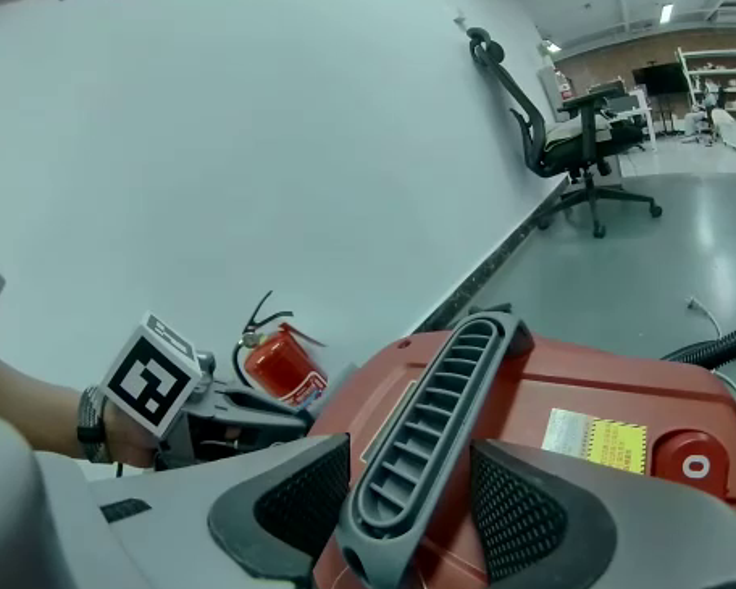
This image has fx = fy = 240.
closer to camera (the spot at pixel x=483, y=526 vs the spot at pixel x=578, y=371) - the spot at pixel x=483, y=526
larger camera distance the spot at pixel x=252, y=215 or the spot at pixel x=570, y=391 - the spot at pixel x=252, y=215
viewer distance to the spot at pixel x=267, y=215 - 0.592 meters
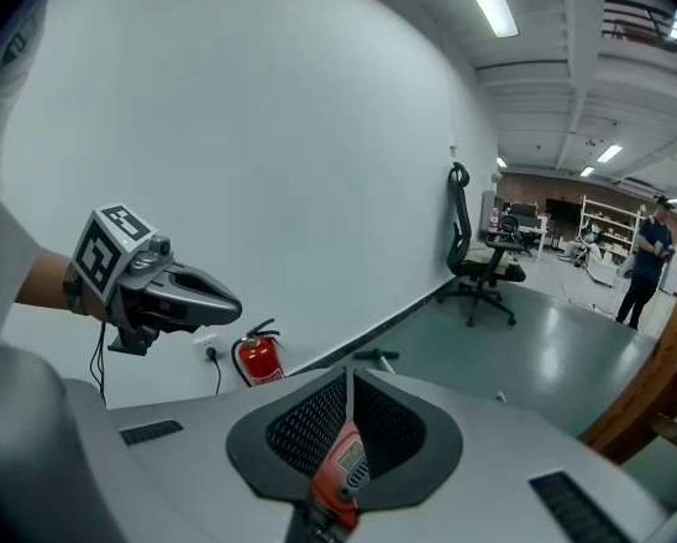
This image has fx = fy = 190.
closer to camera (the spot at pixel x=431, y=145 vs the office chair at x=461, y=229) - the spot at pixel x=431, y=145
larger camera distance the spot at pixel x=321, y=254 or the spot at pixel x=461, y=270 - the spot at pixel x=461, y=270
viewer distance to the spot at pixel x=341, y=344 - 0.997 meters
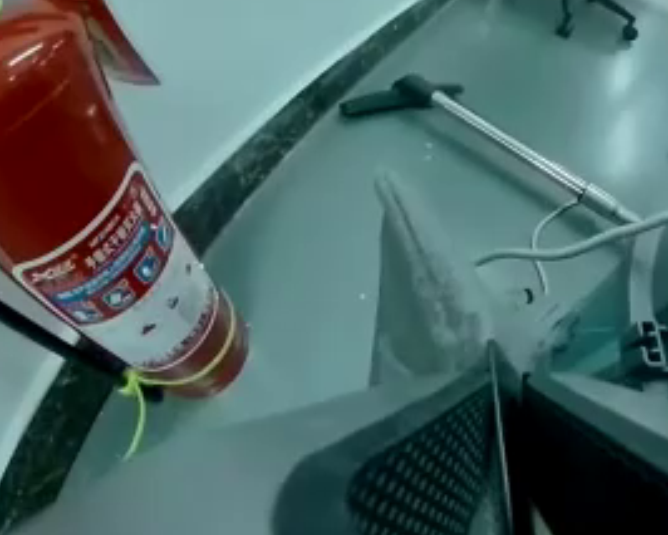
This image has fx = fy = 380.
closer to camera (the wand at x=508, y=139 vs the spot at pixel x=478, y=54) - the wand at x=508, y=139
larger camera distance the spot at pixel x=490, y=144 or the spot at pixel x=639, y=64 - the spot at pixel x=639, y=64
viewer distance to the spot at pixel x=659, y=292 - 0.156 meters
